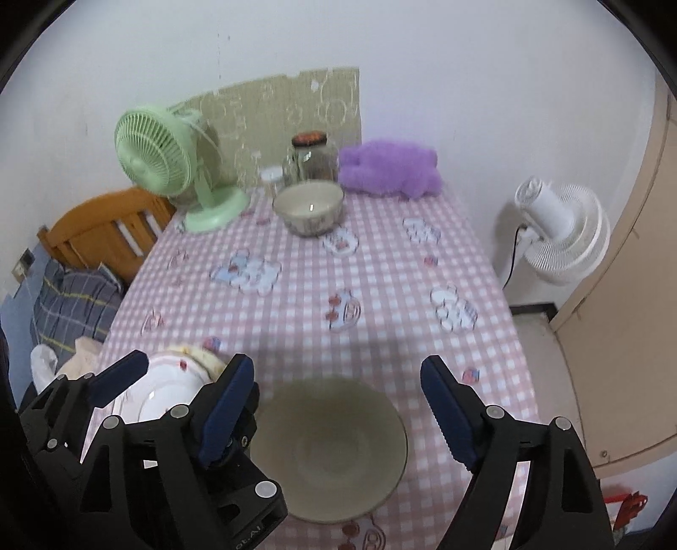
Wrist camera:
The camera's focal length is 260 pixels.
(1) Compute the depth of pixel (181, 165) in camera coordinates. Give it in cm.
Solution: Approximately 36.1 cm
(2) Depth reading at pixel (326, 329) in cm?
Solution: Approximately 34.4 cm
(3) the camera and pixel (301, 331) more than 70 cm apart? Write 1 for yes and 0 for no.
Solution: 0
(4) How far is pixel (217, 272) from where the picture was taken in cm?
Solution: Approximately 42.9 cm
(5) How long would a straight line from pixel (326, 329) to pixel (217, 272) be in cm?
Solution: Approximately 23.0 cm
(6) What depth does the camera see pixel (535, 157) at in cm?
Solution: Approximately 49.6 cm
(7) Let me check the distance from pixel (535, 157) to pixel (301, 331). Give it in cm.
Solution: Approximately 75.4 cm
